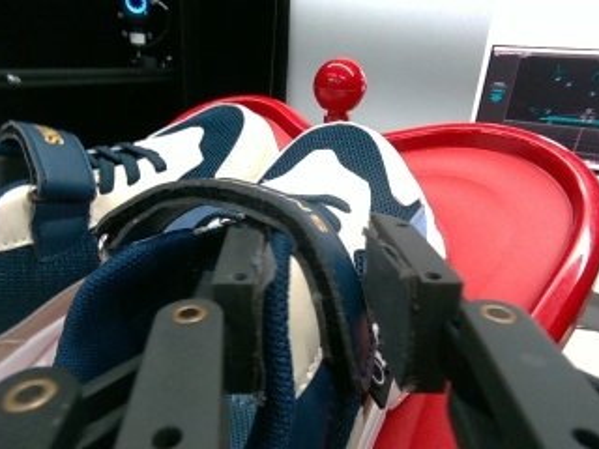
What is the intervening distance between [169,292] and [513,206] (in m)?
0.160

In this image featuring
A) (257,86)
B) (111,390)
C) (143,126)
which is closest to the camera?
(111,390)

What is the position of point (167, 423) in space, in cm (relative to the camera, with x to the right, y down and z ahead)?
(-1.6, 2.4, 4.7)

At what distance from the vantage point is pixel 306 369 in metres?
0.084

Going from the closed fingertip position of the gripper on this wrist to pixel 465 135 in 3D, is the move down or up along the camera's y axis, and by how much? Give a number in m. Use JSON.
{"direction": "up", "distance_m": 0.056}

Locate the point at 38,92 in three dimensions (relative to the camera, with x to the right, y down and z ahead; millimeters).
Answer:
(-639, -323, 964)

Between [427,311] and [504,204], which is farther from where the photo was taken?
[504,204]

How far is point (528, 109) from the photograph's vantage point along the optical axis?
4.303 ft

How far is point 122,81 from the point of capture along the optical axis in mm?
1126

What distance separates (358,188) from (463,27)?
4.585 feet

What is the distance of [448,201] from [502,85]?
132.0cm

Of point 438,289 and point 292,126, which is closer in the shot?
point 438,289

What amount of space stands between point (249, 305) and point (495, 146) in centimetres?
19.7

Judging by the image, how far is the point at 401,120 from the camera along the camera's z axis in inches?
58.87

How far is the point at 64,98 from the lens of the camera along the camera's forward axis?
102.1 centimetres

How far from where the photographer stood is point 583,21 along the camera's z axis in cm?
118.4

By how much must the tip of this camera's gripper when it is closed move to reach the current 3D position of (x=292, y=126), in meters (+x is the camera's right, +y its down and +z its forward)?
(-0.009, -0.074, 0.169)

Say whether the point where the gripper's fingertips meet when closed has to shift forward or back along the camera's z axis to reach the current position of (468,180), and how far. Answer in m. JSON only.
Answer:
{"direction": "forward", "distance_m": 0.101}

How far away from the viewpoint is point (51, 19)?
3.201 ft

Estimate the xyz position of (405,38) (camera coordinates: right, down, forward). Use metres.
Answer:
(0.359, -0.634, 1.392)

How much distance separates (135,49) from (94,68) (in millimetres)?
155

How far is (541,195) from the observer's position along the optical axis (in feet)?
0.635

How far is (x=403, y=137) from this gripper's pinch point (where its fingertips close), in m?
0.150

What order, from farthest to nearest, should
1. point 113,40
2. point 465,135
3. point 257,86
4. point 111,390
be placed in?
point 257,86 > point 113,40 > point 465,135 > point 111,390

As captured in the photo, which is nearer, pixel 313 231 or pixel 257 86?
pixel 313 231

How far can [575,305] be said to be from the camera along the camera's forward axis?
0.528 ft

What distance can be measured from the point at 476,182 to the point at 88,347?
0.189 m
